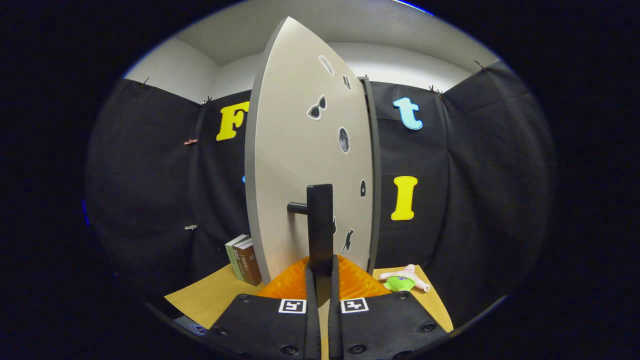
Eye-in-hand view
Operator: What's the depth to the point at (293, 301), in mm?
Robot: 66
Operator: From the camera, how far is the point at (198, 261), in mm?
Robot: 824
Operator: What's the length of the vector from the point at (243, 287) to the point at (293, 301), in mm?
Robot: 814
Operator: Which is the far one, the point at (431, 173) or the point at (243, 287)?
Robot: point at (431, 173)
Operator: What distance separates the point at (232, 186) from the camera, in mm?
Robot: 944
Operator: How far is the point at (198, 261) from the point at (408, 120), in mm?
Robot: 1896
Operator: Any idea how far the point at (437, 112) is from the point at (232, 186), in mm?
Robot: 1588
